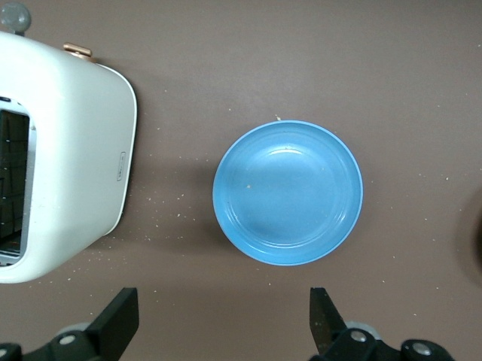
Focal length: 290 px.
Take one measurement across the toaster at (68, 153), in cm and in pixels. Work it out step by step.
True size ≈ 23.9 cm
Opposite edges: (68, 45), (68, 259)
Size in pixels = 259 - 45 = 214 px
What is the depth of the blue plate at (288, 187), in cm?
38.5
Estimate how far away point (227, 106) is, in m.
0.39
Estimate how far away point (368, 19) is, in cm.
36.8
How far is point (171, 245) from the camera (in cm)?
42.9
